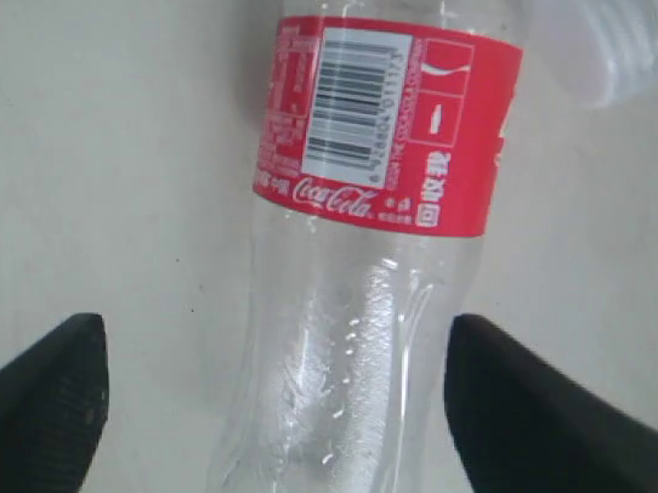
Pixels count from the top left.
Prompt: What is the separation between the fingertips and the white cap at (605, 15)?
A: 22.3 centimetres
B: 11.3 centimetres
Response: B: 11.3 centimetres

